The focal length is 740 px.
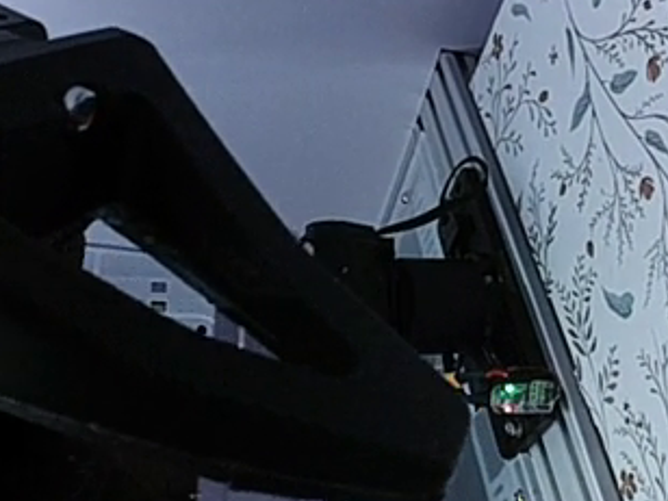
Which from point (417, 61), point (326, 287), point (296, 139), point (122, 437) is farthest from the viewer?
point (296, 139)

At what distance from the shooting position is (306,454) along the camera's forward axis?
0.236 feet

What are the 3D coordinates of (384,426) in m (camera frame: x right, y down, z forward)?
(0.005, 0.018, 0.075)

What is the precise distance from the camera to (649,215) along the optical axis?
1.056ft

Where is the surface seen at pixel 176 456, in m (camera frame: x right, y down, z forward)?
(-0.016, 0.021, 0.072)

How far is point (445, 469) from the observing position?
0.248ft

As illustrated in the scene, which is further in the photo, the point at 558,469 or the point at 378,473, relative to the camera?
the point at 558,469

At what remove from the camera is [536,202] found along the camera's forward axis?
1.409 ft

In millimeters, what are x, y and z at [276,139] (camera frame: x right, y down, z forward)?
(-52, -98, 659)

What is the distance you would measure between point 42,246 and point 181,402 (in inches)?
0.81

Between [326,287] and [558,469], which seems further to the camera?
[558,469]

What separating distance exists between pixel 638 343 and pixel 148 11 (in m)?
0.42

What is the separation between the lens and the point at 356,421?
0.244ft

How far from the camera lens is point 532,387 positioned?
0.40 m

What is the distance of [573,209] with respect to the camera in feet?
1.28

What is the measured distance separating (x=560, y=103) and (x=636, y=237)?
4.19 inches

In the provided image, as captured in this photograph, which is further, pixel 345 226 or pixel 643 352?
pixel 345 226

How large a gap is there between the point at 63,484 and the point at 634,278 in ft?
0.97

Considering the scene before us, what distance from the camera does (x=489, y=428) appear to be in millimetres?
481

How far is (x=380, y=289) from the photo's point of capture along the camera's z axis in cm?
42.8

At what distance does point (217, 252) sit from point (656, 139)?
0.914 ft

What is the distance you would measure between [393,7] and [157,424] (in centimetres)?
53.2

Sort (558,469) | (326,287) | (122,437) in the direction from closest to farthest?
(122,437) → (326,287) → (558,469)
